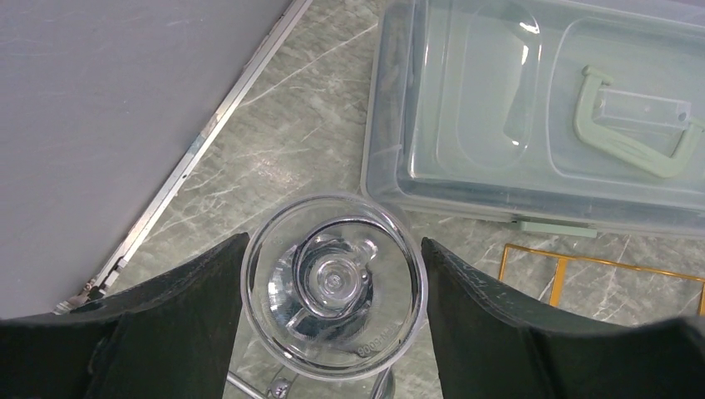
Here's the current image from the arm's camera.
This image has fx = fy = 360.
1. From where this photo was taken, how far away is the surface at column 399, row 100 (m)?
0.294 meters.
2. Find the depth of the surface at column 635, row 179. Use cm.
Approximately 30.0 centimeters.
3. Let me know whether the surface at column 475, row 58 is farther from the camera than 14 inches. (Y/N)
N.
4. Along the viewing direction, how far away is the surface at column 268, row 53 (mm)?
Estimated at 468 millimeters.
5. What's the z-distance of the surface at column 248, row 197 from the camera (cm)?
It's 46.7 centimeters away.
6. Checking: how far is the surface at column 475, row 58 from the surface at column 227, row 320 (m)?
Estimated: 0.253 meters.
